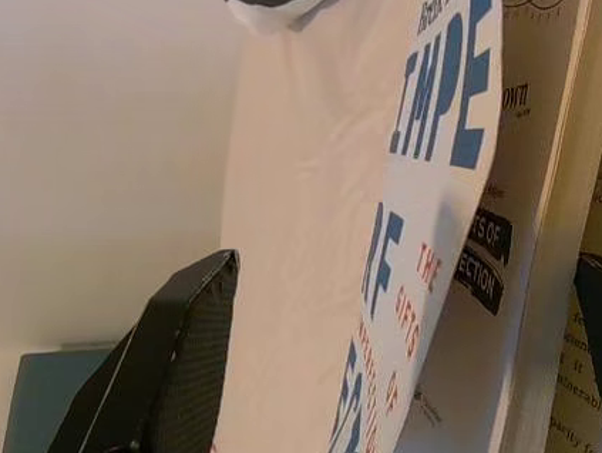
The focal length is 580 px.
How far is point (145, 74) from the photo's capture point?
0.822 m

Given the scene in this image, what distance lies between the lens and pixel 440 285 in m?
0.100

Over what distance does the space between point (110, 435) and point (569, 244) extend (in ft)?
0.249

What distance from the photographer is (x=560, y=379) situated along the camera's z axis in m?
0.110

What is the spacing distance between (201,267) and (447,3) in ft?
0.250

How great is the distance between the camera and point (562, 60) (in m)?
0.096

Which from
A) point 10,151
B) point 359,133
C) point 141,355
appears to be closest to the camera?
point 141,355

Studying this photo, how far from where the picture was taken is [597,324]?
9.2 cm

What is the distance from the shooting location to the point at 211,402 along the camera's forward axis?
0.093 m

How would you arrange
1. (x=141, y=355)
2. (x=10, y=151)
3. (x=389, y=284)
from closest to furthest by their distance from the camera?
(x=141, y=355), (x=389, y=284), (x=10, y=151)

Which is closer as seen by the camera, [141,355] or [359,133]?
[141,355]

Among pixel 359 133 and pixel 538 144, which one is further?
pixel 359 133

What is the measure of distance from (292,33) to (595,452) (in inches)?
13.97

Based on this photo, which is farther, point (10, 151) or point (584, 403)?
point (10, 151)

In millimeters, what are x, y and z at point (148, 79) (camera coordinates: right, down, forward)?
(-211, -206, 825)

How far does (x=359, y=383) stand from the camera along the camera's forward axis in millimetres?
156

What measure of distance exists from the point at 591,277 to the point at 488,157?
0.097 feet

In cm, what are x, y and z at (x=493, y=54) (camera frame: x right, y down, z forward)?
(3.0, -2.7, 8.7)

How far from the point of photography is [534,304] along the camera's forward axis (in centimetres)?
9.9

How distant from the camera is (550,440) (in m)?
0.112

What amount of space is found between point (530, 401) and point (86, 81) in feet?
2.742

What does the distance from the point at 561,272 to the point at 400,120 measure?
0.097m

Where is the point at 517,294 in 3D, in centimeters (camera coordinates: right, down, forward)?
(3.9, 1.2, 10.1)
